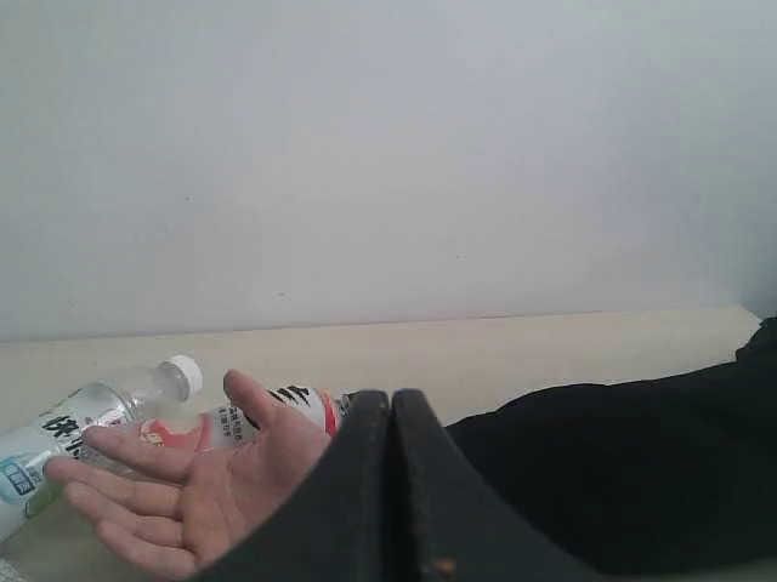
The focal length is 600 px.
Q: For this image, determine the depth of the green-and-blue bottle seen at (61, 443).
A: 16.7 inches
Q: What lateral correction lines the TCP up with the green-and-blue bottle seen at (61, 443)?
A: Left 8.9 inches
